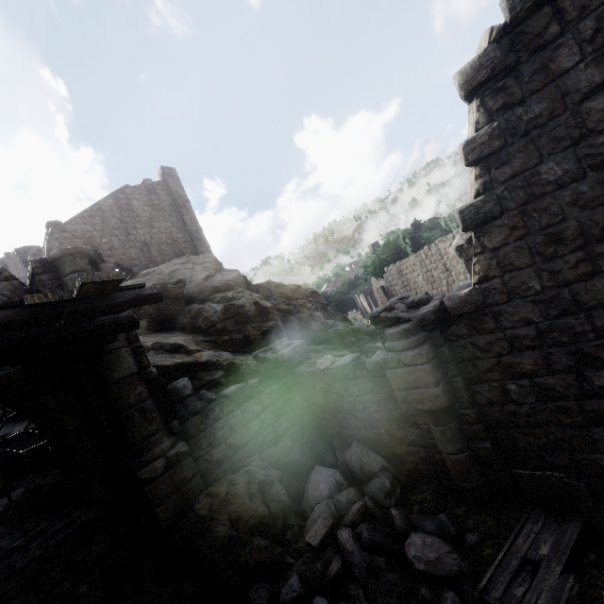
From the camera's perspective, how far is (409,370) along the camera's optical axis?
235 inches

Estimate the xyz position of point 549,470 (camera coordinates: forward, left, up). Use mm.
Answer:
(5562, -4563, -3103)

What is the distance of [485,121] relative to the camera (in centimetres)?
486

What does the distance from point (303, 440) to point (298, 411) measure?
846mm

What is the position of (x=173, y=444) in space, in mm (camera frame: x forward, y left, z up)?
(6520, 2781, -3087)

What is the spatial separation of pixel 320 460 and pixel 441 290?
49.8 ft

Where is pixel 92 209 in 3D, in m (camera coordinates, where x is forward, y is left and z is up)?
(20.42, 14.14, 6.22)

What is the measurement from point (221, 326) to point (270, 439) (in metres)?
6.93

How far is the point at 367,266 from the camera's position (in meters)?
33.3

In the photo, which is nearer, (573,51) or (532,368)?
(573,51)

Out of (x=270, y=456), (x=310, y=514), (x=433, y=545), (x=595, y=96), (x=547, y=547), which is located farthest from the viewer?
(x=270, y=456)

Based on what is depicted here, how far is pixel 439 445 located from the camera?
633 centimetres

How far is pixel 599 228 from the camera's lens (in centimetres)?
434

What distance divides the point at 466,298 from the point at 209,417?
6589 mm

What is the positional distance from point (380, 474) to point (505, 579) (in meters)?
3.46

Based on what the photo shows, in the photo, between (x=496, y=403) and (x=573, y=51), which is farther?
(x=496, y=403)

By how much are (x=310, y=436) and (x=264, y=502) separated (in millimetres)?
3052

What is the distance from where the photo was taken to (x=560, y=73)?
13.8 feet

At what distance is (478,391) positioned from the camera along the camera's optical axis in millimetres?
6012

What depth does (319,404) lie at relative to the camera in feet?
30.3

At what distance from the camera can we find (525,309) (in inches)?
203

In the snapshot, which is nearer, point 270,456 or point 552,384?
point 552,384

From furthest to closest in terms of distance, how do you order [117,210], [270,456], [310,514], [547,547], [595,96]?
[117,210] > [270,456] > [310,514] > [547,547] > [595,96]
